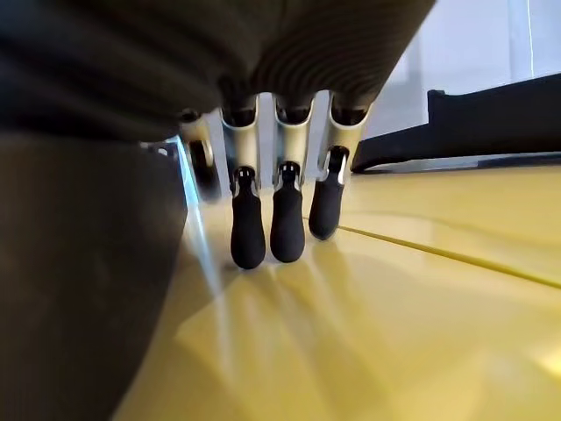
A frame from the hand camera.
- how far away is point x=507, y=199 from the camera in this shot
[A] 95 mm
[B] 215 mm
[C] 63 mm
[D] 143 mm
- D
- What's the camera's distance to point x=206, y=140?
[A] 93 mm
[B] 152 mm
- A
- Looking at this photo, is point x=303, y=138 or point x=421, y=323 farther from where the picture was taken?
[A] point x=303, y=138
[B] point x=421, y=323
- A
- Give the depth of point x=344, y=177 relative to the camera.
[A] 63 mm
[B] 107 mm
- B
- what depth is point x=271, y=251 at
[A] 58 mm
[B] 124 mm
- B
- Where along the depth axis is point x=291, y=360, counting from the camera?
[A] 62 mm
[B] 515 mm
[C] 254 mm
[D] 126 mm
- A
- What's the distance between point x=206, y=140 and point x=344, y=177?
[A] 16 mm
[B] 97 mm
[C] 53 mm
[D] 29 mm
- C
